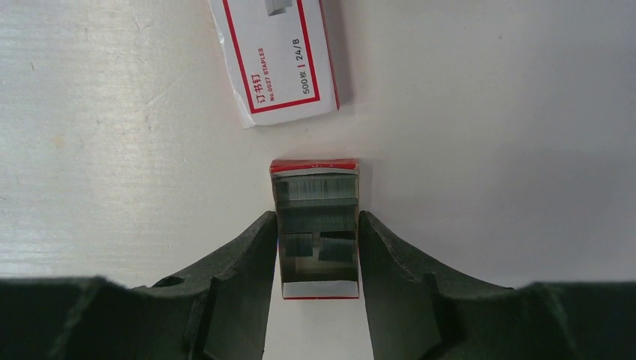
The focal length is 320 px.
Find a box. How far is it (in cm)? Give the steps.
Location: (272, 35)
Edge pixels: (226, 64), (328, 46)
Apparent size = √((328 − 226)² + (64 − 46)²) = 104 px
Physical size ≈ 3.7 cm
Distance from the camera = focal length × physical size / apparent size = 320 × 3.7 / 104 = 11.4 cm
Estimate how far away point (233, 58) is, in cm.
11.6
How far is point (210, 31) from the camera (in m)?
0.124
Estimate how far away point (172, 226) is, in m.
0.152
